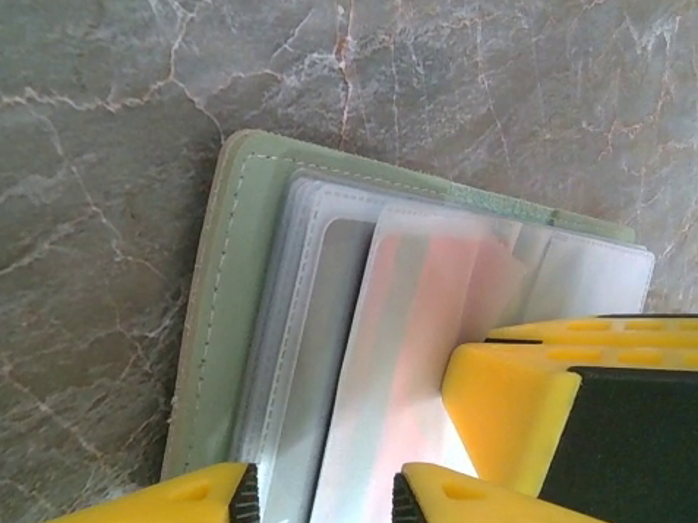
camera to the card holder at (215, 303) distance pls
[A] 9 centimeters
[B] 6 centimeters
A
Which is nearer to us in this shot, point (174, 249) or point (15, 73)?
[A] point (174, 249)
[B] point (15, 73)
B
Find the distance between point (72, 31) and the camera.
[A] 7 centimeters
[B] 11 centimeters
A
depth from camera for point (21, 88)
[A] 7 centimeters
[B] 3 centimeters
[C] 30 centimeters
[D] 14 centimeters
A
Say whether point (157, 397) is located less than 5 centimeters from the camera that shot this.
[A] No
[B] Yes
A
